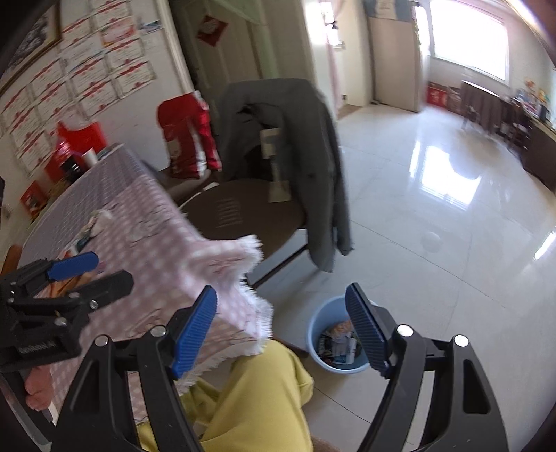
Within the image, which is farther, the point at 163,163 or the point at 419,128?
the point at 419,128

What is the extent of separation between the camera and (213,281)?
269 mm

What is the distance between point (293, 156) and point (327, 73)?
1707 millimetres

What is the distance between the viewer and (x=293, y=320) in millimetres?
844

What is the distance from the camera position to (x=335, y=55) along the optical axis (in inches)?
60.59

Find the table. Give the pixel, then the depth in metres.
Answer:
(156, 236), 0.248 metres

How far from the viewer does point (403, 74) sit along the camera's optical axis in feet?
6.422

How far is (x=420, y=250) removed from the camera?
0.941 meters

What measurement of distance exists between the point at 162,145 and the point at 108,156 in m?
0.652

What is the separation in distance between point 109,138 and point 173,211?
4.265ft

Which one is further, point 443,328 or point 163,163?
point 163,163

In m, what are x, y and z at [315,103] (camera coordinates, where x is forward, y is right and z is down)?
(0.428, 0.081, -0.302)

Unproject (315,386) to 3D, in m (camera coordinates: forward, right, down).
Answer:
(0.645, 0.131, 0.573)

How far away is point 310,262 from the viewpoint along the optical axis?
3.358 feet

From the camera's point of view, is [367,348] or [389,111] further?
[389,111]

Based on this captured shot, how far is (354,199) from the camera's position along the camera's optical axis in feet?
4.162

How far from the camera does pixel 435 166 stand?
4.540ft

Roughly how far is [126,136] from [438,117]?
142.86 inches
